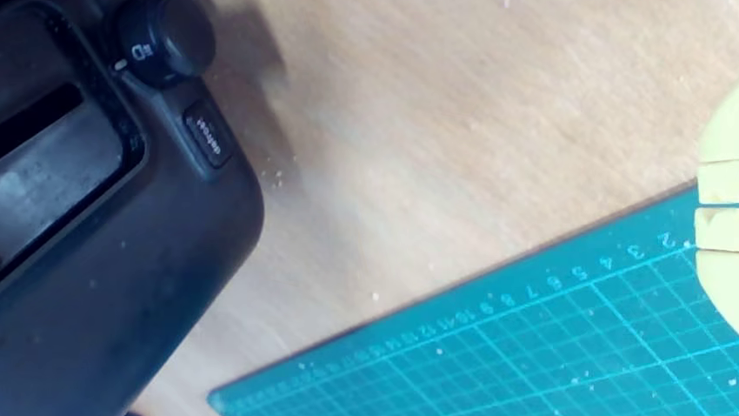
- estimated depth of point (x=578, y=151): 276mm.
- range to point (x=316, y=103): 310mm.
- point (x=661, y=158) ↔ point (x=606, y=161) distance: 20mm.
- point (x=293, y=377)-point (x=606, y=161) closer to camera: Point (x=606, y=161).
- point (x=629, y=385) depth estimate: 343mm.
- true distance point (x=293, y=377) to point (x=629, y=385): 223mm.
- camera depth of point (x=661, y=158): 265mm.
